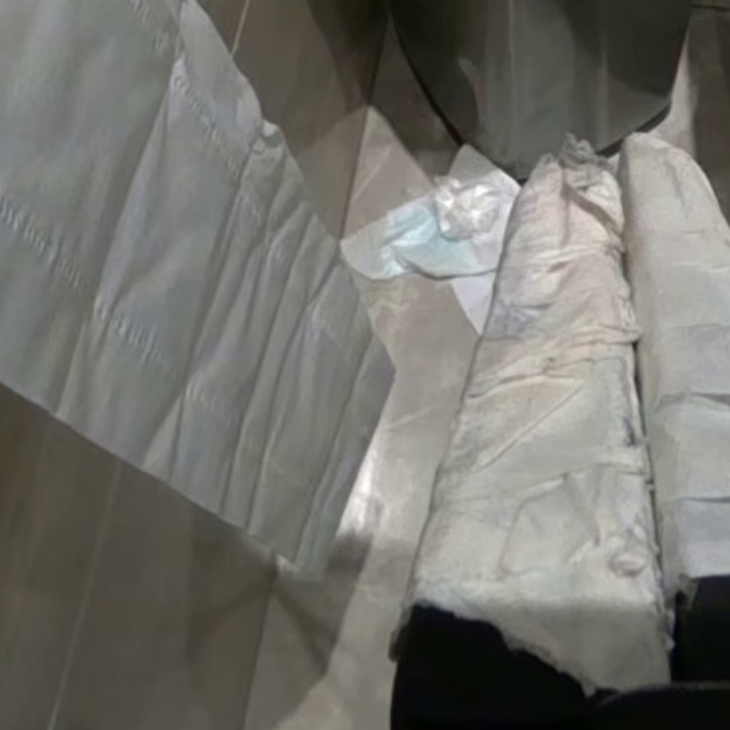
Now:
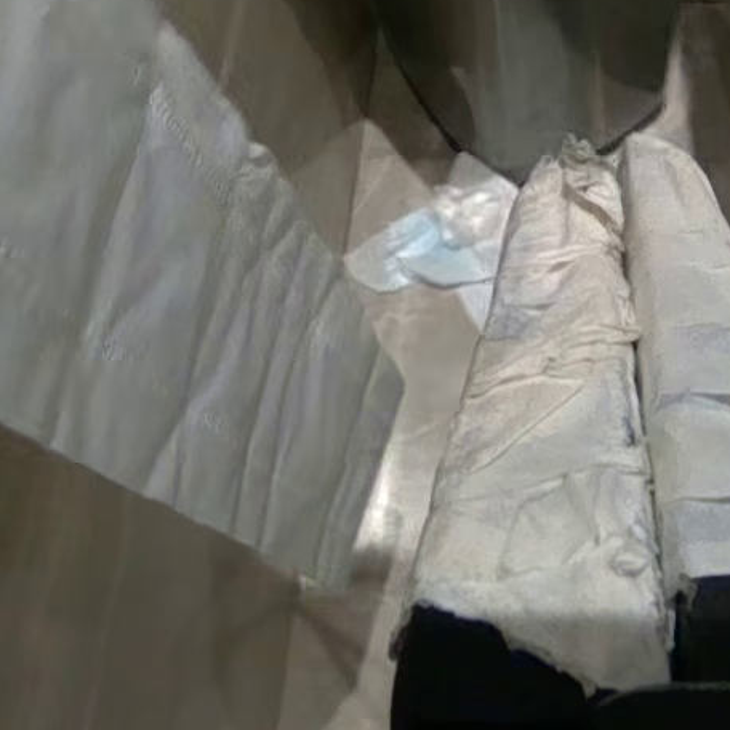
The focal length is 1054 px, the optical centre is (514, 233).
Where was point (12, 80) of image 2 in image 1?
[41, 42]
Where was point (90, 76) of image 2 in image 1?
[117, 43]
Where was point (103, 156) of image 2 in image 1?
[125, 124]
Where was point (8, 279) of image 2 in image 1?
[25, 243]
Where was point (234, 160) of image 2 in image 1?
[247, 138]
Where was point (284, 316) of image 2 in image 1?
[287, 297]
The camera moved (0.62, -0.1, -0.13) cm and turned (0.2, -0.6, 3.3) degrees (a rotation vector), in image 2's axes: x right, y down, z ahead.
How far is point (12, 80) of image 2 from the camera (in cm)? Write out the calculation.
Match in image 1: (41, 42)
Lens distortion: small
Corrected for the turn = (41, 42) rotated by (-0.2, 0.6, -3.3) degrees = (44, 74)
Disparity in x = 44 − 12 = 32 px
Pixels from centre = 44 − 514 = -470 px
Depth = (focal length × move right − pixels from centre × move ahead) ÷ disparity = (1054 × 0.62 − (-470) × (-0.13)) ÷ 32 = (653.48 − 61.1) ÷ 32 = 592.38 ÷ 32 = 18.5 cm
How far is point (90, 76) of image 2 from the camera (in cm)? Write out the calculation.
Match in image 1: (117, 43)
Lens distortion: small
Corrected for the turn = (117, 43) rotated by (-0.2, 0.6, -3.3) degrees = (120, 70)
Disparity in x = 120 − 90 = 30 px
Pixels from centre = 120 − 514 = -394 px
Depth = (focal length × move right − pixels from centre × move ahead) ÷ disparity = (1054 × 0.62 − (-394) × (-0.13)) ÷ 30 = (653.48 − 51.22) ÷ 30 = 602.26 ÷ 30 = 20.1 cm
